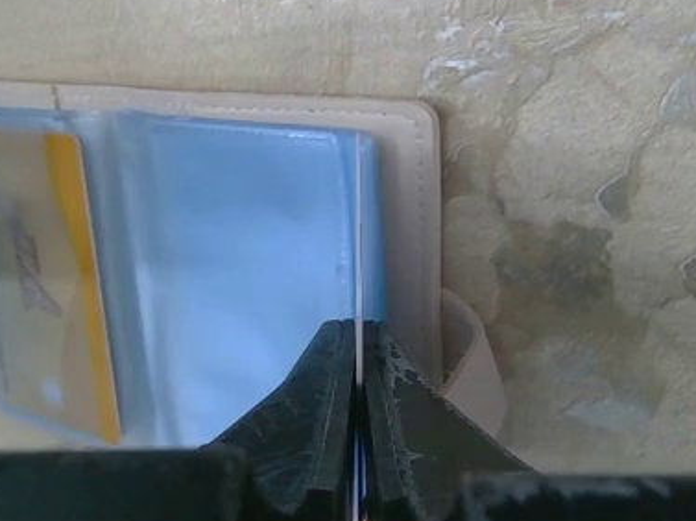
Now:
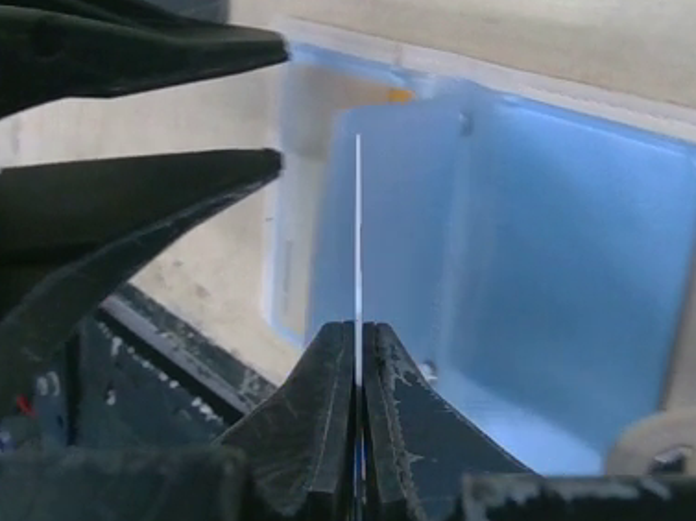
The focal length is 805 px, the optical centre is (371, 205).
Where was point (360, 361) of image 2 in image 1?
on the gripper
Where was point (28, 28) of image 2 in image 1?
moved
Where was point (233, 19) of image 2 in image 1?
out of view
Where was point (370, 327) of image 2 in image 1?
on the gripper
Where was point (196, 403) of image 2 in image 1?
out of view
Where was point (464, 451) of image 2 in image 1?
on the gripper
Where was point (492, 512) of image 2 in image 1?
on the gripper
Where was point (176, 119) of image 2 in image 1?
out of view
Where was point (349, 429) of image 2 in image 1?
on the gripper
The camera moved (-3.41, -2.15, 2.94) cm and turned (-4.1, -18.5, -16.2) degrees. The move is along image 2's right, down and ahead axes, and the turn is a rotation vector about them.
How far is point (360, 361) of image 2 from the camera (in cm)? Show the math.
In image 1: it moves with the camera, so can't triangulate
Estimated depth: about 11.8 cm
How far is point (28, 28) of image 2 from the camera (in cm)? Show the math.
In image 1: it moved, so can't triangulate
Estimated depth: about 14.9 cm
